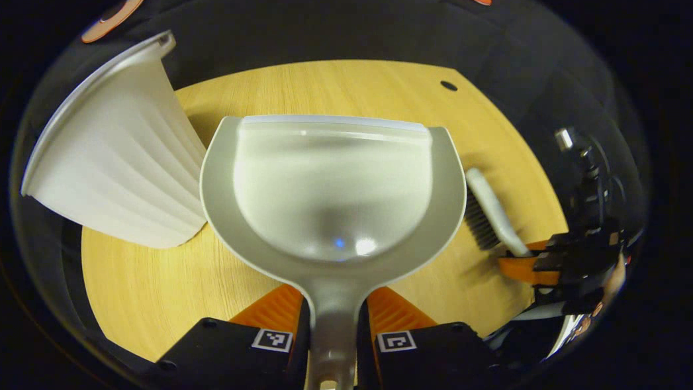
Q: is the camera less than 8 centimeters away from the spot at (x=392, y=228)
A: nope
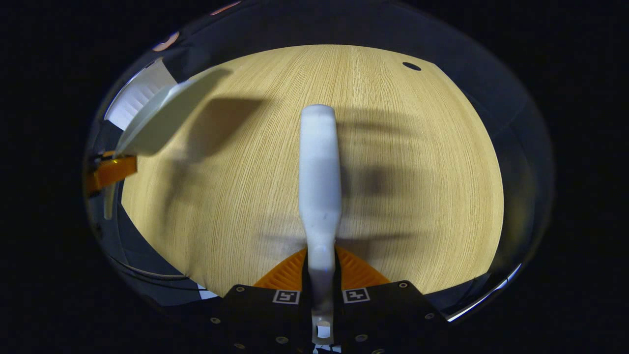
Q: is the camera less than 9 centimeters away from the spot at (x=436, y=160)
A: nope
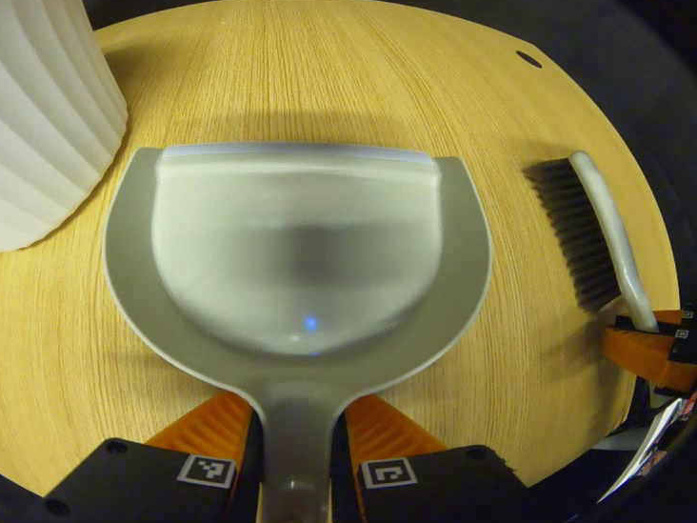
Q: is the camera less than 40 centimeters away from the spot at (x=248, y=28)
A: yep
